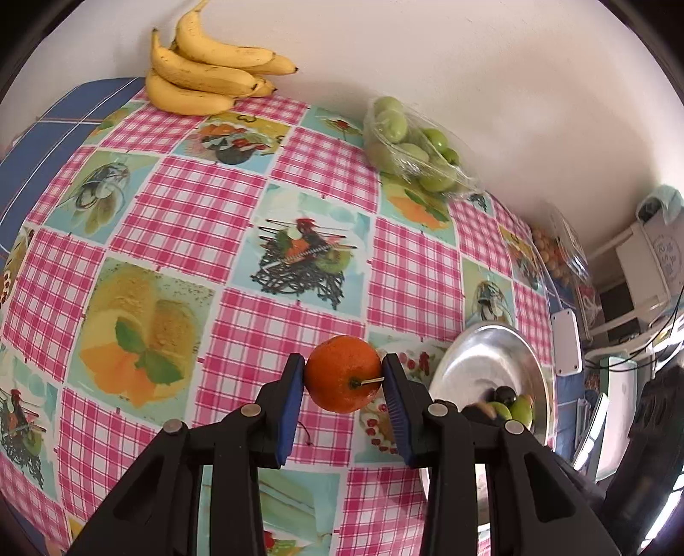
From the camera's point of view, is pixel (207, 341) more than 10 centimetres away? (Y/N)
Y
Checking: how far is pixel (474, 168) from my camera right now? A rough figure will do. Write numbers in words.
Forty centimetres
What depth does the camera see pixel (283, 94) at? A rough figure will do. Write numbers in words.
Thirty-two centimetres
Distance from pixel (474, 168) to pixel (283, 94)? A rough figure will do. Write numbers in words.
Thirty-six centimetres
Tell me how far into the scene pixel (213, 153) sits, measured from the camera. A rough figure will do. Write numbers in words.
Twenty-four centimetres
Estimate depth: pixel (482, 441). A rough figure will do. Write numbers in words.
Six centimetres
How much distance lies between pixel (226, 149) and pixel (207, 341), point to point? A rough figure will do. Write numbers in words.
Twenty-one centimetres
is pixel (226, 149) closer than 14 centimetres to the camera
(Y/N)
N
